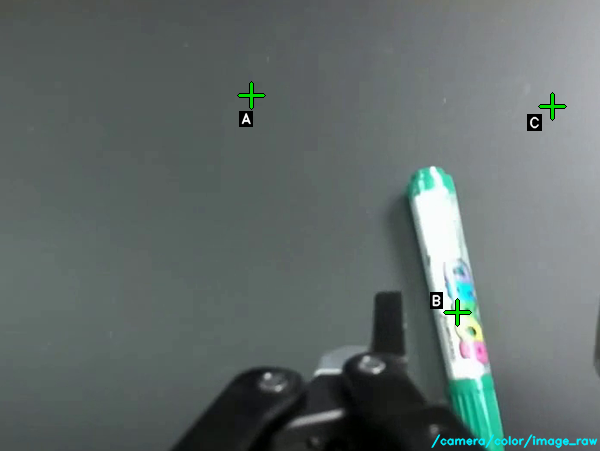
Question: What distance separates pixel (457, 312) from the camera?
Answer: 24.4 centimetres

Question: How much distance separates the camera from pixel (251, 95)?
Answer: 30.6 centimetres

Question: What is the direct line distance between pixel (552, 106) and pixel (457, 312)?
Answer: 10.2 centimetres

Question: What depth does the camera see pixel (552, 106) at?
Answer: 26.9 centimetres

